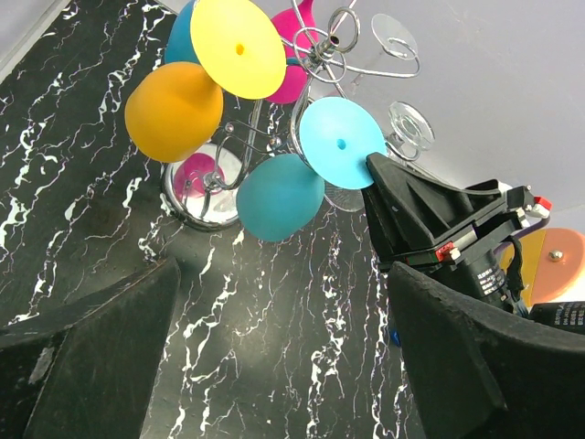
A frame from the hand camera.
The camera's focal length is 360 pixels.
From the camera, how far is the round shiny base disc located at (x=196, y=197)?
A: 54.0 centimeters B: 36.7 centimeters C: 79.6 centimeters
A
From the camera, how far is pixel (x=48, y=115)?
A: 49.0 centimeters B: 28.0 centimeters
A
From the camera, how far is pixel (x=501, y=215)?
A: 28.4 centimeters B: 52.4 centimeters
A
